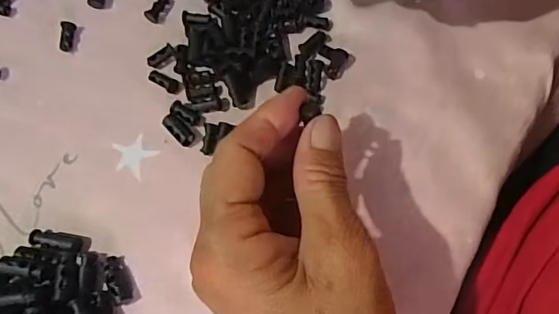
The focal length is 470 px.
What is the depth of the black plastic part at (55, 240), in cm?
24.2
